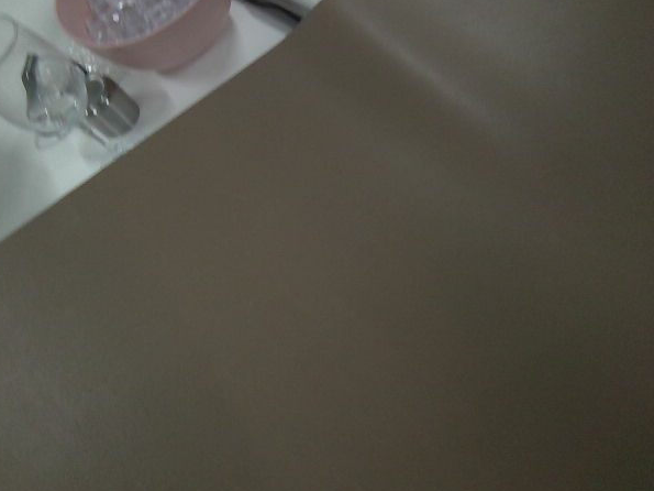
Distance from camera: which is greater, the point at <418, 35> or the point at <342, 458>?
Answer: The point at <418, 35> is deeper.
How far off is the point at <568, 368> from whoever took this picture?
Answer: The camera is 295 mm from the point at <568, 368>.
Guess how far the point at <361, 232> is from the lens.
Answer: Depth: 350 mm.
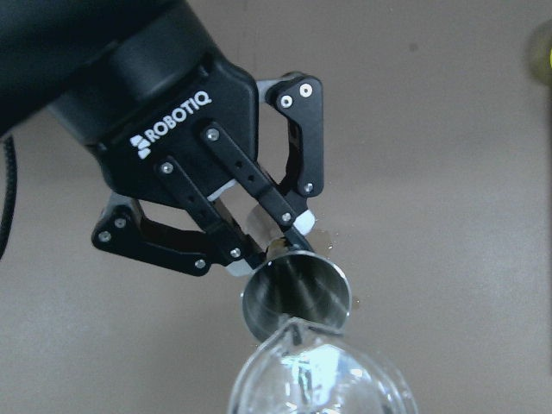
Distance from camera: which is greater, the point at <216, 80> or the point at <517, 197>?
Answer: The point at <517, 197> is deeper.
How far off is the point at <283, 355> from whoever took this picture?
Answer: The camera is 122 mm from the point at <283, 355>.
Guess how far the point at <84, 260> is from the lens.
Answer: Depth: 366 mm.
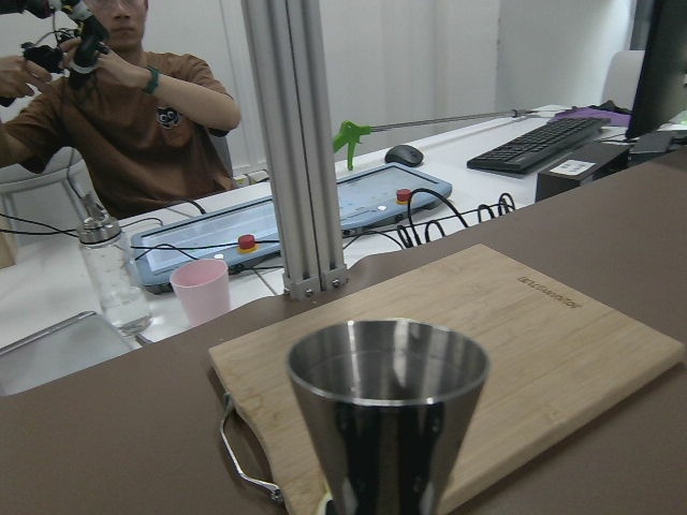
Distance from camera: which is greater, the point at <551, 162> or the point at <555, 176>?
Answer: The point at <551, 162> is deeper.
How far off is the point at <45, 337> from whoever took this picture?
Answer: The camera is 658 mm from the point at <45, 337>.
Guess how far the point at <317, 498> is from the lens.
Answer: Depth: 309 mm.
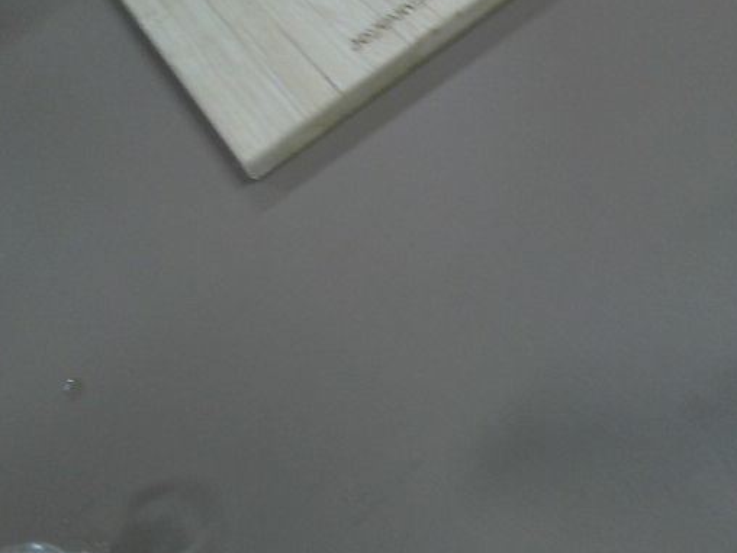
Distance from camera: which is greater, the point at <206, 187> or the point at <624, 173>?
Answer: The point at <206, 187> is deeper.
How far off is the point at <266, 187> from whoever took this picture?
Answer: The camera is 361 mm from the point at <266, 187>.
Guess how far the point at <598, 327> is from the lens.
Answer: Depth: 285 mm.
